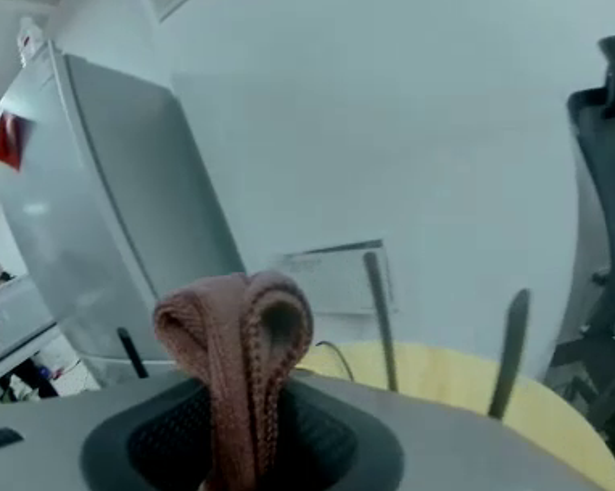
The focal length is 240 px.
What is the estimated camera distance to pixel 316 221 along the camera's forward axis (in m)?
0.613

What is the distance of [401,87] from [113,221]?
2.183ft

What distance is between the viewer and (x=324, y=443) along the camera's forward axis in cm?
6.7

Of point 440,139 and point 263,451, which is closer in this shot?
point 263,451

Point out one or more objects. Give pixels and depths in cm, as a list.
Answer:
- cloth (234,350): 7.8 cm

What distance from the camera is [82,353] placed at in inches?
21.85

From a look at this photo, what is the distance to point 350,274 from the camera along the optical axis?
0.618 metres

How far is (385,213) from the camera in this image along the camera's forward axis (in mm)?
564

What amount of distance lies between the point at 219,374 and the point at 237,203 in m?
0.617

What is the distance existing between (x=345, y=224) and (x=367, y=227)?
0.176ft

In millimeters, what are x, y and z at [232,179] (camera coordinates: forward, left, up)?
(622, 199, 182)

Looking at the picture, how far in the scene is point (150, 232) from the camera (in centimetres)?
51.3

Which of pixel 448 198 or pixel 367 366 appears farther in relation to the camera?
pixel 448 198

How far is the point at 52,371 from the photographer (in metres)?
1.388

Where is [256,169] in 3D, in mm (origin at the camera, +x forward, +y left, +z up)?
(596, 125, 196)

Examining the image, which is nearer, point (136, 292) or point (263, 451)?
point (263, 451)

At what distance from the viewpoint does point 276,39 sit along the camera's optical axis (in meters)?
0.456

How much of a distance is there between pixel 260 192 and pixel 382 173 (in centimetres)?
30.3
